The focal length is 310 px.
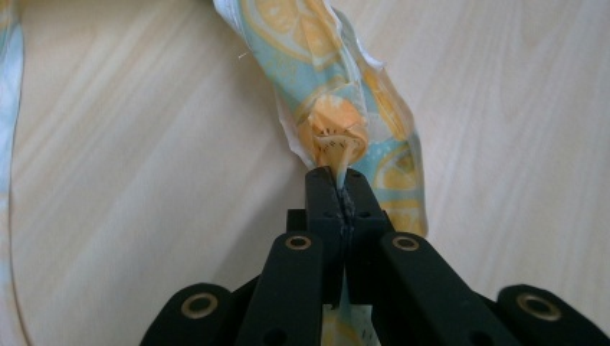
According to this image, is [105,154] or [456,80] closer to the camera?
[105,154]

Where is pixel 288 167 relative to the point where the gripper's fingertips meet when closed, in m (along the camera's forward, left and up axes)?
(-0.010, 0.015, 0.009)

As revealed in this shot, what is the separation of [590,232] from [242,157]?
5.64 inches

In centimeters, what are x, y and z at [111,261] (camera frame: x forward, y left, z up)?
(10.1, 6.3, -2.9)

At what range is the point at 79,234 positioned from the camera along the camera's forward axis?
0.102 meters

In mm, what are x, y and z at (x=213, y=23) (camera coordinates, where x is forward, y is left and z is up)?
(129, 38, 62)

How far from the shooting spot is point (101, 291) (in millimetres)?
99

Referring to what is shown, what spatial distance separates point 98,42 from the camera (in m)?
0.120

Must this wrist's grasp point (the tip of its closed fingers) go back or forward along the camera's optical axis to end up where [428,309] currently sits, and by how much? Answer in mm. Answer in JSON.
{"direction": "back", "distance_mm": 62}

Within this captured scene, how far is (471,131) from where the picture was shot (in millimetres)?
132

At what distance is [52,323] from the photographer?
95 millimetres

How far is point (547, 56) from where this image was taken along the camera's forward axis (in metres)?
0.149

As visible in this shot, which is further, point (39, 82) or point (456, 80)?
point (456, 80)

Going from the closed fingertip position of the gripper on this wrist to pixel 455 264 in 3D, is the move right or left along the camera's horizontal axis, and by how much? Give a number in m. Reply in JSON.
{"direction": "right", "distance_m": 0.047}

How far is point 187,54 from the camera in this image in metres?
0.124

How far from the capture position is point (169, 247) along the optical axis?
10.4 centimetres

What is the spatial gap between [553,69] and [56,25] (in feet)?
0.707

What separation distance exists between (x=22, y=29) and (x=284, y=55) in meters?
0.102

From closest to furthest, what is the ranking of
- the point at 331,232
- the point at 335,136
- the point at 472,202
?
the point at 331,232 → the point at 335,136 → the point at 472,202

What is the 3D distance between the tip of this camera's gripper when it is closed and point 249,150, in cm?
3.4

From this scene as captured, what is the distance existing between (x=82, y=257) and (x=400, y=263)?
0.099 metres

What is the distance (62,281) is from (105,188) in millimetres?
32

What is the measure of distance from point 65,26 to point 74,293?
0.325 feet

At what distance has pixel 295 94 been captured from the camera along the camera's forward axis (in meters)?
0.100

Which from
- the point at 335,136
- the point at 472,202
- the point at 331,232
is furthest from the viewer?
the point at 472,202

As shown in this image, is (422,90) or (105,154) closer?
(105,154)

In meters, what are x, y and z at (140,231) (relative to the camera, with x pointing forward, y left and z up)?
(0.105, 0.055, -0.020)
